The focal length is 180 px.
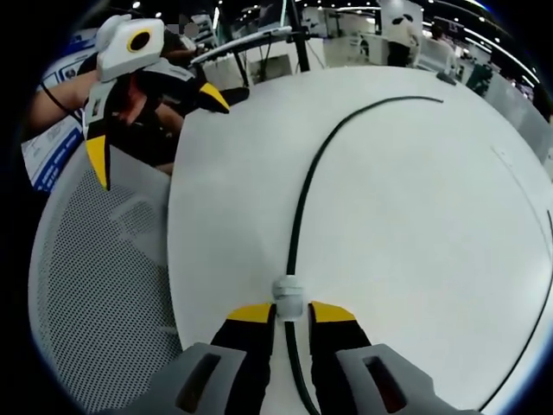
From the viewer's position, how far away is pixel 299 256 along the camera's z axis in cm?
14.3

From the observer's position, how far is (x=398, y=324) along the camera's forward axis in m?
0.098

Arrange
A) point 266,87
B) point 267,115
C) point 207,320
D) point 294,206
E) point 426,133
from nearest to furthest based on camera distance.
1. point 207,320
2. point 294,206
3. point 426,133
4. point 267,115
5. point 266,87

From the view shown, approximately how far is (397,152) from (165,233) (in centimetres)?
31.0

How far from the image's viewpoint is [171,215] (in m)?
0.196

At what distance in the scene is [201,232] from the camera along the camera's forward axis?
174 millimetres

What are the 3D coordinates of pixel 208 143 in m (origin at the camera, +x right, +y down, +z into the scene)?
(-0.125, -0.119, 0.265)

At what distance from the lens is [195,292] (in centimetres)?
14.0

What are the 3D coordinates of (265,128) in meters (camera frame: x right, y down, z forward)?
(-0.029, -0.130, 0.251)

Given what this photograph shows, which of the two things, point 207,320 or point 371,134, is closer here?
point 207,320

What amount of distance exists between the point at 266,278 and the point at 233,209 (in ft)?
0.261

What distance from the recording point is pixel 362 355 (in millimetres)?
48

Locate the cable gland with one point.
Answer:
(287, 293)

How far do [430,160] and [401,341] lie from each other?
0.206 meters

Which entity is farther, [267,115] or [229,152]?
[267,115]

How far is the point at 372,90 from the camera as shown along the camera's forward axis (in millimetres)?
286

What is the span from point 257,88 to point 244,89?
0.188ft

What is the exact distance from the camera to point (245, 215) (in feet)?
0.570
